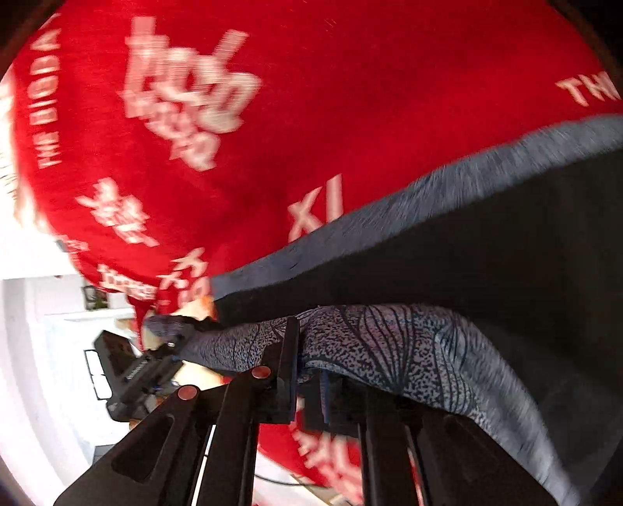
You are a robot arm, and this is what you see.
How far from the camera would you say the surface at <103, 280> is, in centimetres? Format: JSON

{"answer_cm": 88.4}

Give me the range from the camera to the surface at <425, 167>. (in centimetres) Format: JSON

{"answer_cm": 16.1}

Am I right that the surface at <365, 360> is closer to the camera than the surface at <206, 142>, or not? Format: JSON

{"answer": true}

